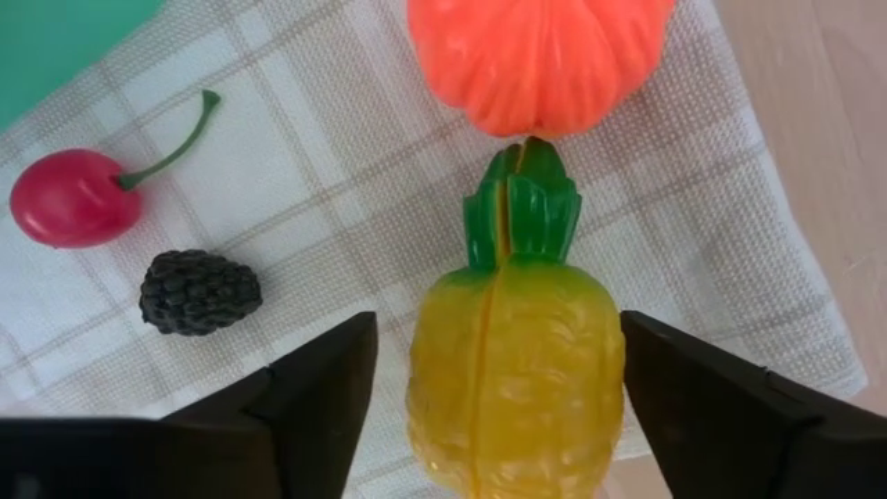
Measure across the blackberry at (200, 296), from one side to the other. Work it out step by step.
Real size ≈ 2.2 cm
Opposite edges: (200, 250), (200, 336)
Size in the image = 336 - 250 = 86 px
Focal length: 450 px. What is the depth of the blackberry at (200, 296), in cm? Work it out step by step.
Depth = focal length · real size / size in the image = 450 · 2.2 / 86 = 11.5 cm
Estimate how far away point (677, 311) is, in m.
0.110
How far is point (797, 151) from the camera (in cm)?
10.9
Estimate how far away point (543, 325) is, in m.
0.081
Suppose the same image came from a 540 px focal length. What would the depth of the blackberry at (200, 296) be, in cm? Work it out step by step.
Depth = focal length · real size / size in the image = 540 · 2.2 / 86 = 13.8 cm
